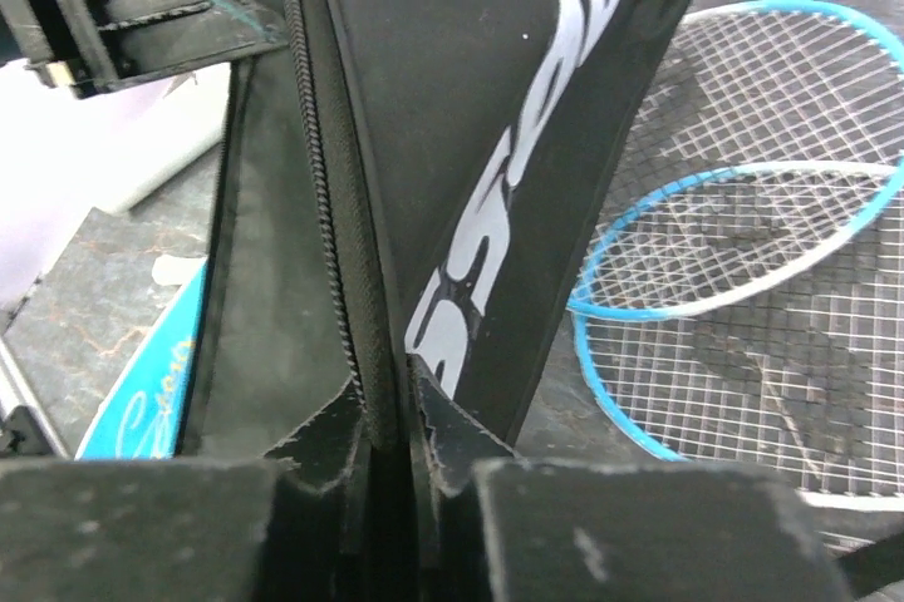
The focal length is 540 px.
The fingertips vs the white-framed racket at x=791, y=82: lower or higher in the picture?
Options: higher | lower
lower
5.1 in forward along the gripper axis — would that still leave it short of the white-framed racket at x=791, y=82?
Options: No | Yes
Yes
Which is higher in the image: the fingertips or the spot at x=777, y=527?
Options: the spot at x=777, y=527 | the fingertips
the fingertips
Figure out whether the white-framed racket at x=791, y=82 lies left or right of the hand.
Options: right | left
right
